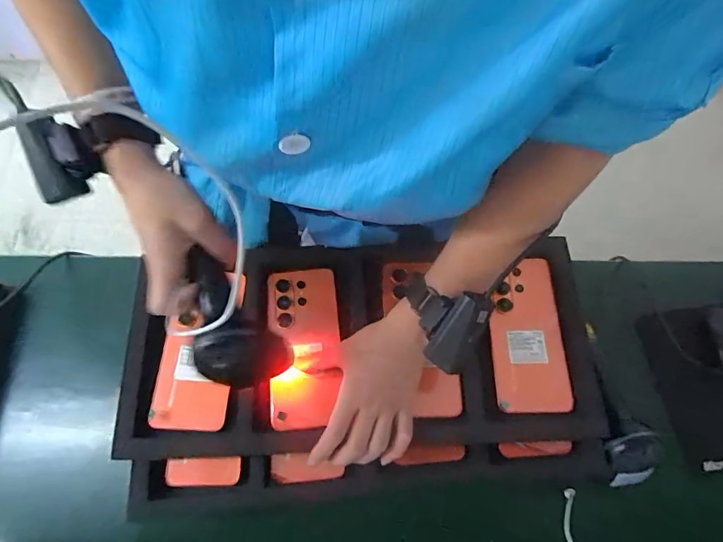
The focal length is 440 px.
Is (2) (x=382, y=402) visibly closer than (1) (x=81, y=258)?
Yes

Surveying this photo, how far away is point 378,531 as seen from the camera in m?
0.437

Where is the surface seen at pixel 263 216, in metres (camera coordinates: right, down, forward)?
(-0.103, -0.058, 0.461)

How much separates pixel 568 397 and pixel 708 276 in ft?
0.956

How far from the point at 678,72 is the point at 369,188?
0.182 meters

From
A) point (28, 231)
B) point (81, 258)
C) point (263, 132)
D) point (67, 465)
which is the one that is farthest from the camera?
point (28, 231)

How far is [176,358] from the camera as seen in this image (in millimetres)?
467

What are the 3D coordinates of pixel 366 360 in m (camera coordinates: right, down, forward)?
(0.005, 0.087, 0.426)

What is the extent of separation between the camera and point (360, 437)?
0.414 metres

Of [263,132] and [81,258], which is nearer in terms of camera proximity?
[263,132]

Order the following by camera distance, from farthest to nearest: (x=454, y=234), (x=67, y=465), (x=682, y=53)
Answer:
(x=67, y=465) → (x=454, y=234) → (x=682, y=53)

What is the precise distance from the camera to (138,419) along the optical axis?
43.9cm

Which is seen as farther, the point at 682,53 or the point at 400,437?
the point at 400,437

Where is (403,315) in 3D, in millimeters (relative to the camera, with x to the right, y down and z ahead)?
(41, 43, 424)

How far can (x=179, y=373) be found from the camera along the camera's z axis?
46.3 centimetres

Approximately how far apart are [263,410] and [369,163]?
0.283 meters

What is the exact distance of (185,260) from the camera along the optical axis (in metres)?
0.371

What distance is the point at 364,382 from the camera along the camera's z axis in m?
0.420

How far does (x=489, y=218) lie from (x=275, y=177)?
187 mm

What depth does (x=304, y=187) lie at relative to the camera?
1.069 ft

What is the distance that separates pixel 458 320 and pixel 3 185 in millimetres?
1659

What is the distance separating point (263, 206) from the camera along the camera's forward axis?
458 mm

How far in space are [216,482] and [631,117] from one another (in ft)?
1.593
